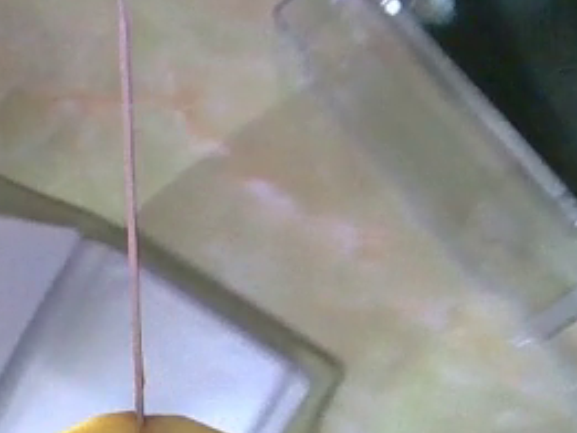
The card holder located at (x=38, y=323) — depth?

0.256 m

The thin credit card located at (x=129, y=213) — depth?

0.243 m

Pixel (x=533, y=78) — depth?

0.193 m

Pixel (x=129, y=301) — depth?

0.252 m

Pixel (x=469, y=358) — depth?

0.239 m

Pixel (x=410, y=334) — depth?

0.241 m

